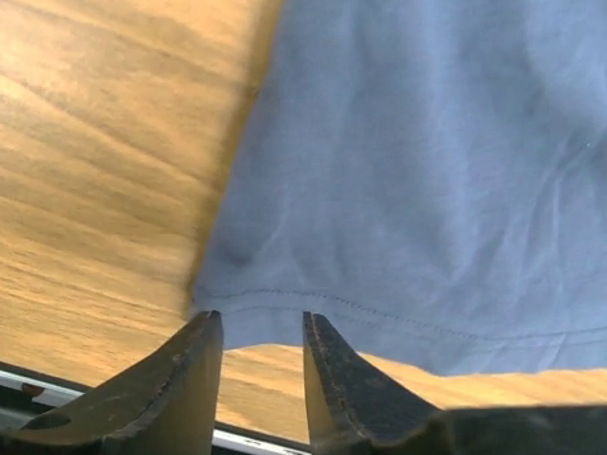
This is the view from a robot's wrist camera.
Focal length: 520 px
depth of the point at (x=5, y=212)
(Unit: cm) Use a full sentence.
The distance between the lens and the point at (x=5, y=212) is 15.6 centimetres.
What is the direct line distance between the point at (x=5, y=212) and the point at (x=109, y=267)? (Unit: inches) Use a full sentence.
The estimated distance from the point at (x=109, y=267) to the point at (x=5, y=212) is 1.4 inches.
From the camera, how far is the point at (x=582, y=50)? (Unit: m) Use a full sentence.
Measured from the camera, the point at (x=582, y=50) is 0.173 metres away.
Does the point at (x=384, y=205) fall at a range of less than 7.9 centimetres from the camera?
no
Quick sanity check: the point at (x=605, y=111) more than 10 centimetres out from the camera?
yes
